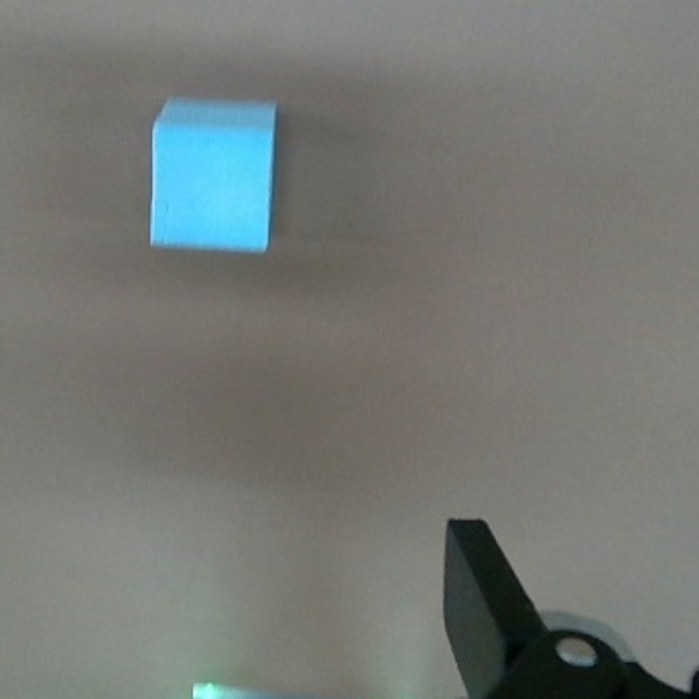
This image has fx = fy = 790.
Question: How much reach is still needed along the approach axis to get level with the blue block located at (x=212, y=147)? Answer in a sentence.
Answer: Along the gripper's pointing direction, the blue block located at (x=212, y=147) lies ahead of the fingertips by 22cm.

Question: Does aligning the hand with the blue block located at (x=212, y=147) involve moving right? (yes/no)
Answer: no

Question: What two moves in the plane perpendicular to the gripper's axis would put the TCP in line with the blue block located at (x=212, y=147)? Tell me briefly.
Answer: It's 2cm left and 9cm up.

